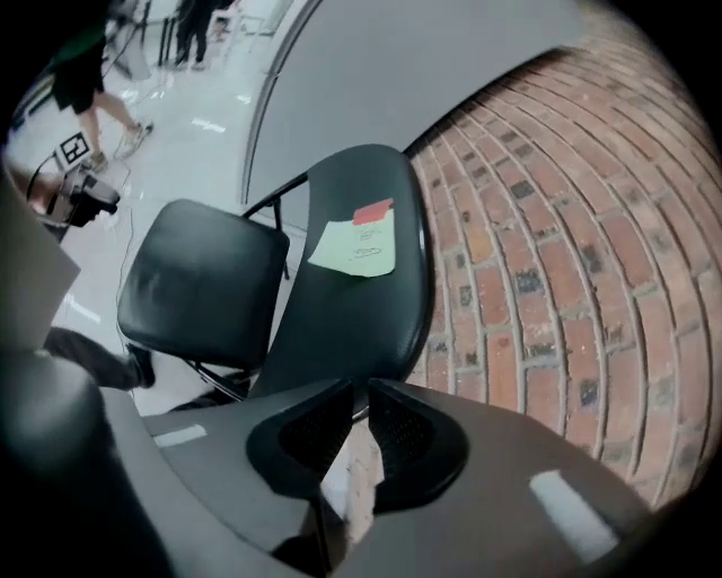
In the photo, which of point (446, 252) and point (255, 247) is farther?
point (255, 247)

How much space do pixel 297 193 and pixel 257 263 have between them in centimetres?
46.5

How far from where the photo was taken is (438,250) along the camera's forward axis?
1.198ft

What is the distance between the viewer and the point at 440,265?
13.75 inches

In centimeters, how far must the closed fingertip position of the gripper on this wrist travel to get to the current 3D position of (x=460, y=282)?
28.7

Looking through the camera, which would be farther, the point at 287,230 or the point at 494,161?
the point at 287,230

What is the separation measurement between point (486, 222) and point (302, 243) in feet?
2.89

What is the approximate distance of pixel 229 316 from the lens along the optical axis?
353 mm

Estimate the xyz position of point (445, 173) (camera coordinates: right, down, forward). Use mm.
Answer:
(239, -337, 397)

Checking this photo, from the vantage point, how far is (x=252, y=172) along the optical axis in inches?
22.48

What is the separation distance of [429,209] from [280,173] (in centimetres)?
61.7

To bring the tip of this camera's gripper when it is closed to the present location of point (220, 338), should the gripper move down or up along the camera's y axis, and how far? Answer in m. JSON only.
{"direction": "down", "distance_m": 0.058}

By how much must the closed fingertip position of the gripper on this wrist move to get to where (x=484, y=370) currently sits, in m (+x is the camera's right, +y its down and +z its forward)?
(0.202, 0.072, 0.113)

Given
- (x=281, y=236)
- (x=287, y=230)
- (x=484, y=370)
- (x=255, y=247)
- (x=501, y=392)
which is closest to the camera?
(x=501, y=392)

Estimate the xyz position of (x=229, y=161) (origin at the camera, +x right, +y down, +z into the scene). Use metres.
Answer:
(-0.683, -0.676, 0.623)

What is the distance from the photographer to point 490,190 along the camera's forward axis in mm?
276

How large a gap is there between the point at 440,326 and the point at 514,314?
137 mm

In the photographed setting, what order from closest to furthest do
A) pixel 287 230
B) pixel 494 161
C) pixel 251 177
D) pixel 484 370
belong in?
pixel 484 370 < pixel 494 161 < pixel 251 177 < pixel 287 230

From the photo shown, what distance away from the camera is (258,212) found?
788mm

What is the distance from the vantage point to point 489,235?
0.27 meters

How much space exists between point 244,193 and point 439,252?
2.954ft

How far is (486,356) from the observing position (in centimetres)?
22.4

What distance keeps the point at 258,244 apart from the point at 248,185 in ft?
1.56

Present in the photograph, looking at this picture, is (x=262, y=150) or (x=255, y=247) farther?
(x=262, y=150)

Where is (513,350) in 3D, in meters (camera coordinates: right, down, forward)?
(0.224, 0.086, 0.192)

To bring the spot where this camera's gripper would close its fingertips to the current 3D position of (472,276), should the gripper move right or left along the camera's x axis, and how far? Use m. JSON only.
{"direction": "right", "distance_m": 0.214}

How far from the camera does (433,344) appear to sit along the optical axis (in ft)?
1.03
